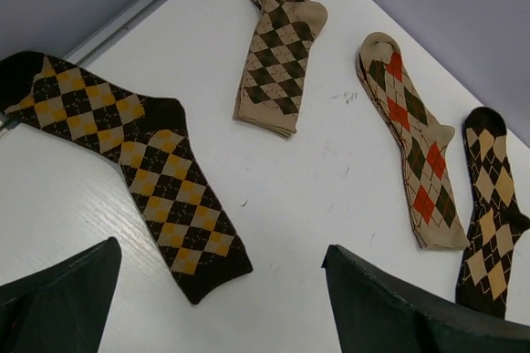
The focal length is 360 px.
> If the gripper were to line up with the brown-and-yellow argyle sock seen at (42,91), would it shift left or right? Tell me briefly.
Relative to my fingers, the brown-and-yellow argyle sock seen at (42,91) is on my left.
> After going 50 centimetres forward, am I still short of the brown-and-yellow argyle sock seen at (42,91)? Reply YES or NO.
NO
